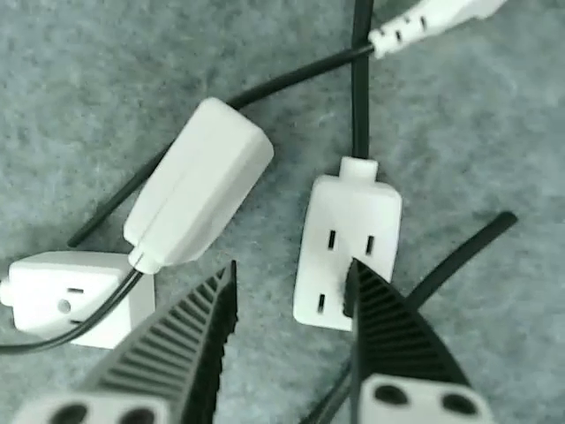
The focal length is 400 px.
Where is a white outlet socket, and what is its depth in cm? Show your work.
Position in the image: (346, 253)
Endpoints: (336, 328), (362, 159)
Size in the image = √((362 − 336)² + (328 − 159)²) = 171 px
Real size ≈ 5.5 cm
Distance = focal length × real size ÷ size in the image = 400 × 5.5 ÷ 171 = 12.9 cm
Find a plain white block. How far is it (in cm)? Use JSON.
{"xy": [199, 193], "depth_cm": 10.7}
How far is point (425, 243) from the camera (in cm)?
13.2
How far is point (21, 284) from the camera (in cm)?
13.7
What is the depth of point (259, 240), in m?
0.137
